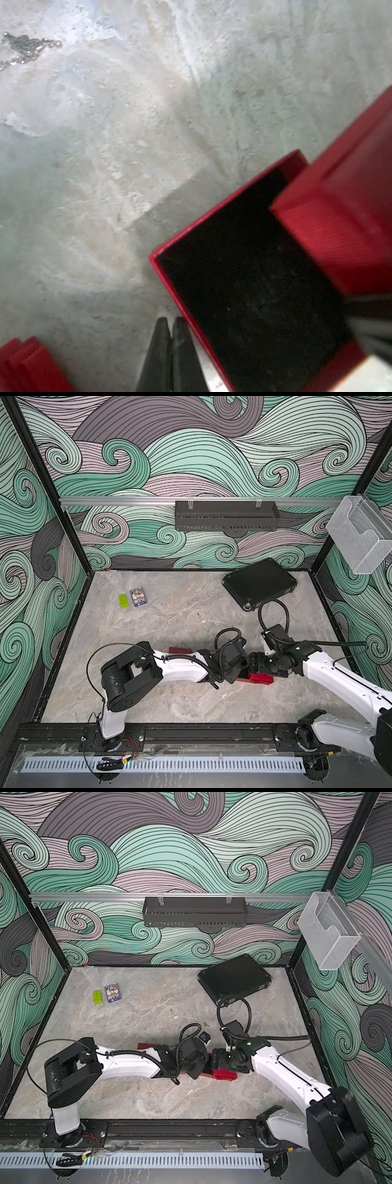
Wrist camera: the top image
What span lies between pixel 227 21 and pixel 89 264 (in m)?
0.173

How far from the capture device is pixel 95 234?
0.118 meters

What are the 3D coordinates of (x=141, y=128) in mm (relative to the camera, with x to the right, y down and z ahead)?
(-34, -39, 133)

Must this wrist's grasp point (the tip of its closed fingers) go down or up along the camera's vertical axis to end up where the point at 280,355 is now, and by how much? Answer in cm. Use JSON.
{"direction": "down", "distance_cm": 2.2}

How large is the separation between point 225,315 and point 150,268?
0.045 m

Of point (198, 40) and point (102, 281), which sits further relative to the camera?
point (198, 40)

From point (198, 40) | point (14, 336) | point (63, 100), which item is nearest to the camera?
point (14, 336)

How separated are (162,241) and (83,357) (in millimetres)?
69

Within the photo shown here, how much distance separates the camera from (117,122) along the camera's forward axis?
0.432 ft

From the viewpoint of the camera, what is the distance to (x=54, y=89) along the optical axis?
0.424ft

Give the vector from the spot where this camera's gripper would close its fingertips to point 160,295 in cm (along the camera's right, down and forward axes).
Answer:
(-0.8, -0.1, 2.4)

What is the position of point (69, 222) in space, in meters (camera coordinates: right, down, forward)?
(-0.072, 0.014, 0.117)

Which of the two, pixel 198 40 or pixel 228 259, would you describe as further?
pixel 198 40

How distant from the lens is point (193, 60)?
0.147 metres

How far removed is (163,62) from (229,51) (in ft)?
0.149

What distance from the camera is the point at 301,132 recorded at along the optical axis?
14.9cm

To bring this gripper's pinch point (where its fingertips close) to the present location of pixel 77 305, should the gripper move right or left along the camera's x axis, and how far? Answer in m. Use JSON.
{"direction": "left", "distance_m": 0.052}

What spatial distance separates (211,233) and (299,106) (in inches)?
3.88

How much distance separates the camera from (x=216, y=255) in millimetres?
118

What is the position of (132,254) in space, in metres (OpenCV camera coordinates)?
(-0.036, 0.031, 0.119)

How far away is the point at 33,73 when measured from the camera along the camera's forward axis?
0.423 feet

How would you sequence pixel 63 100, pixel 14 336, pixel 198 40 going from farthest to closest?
pixel 198 40, pixel 63 100, pixel 14 336

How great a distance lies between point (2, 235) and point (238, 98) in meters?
0.160

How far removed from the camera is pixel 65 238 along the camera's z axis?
0.115 metres

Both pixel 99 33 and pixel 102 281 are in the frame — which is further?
pixel 99 33

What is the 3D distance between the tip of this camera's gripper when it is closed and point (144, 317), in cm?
2.8

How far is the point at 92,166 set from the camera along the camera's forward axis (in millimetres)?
125
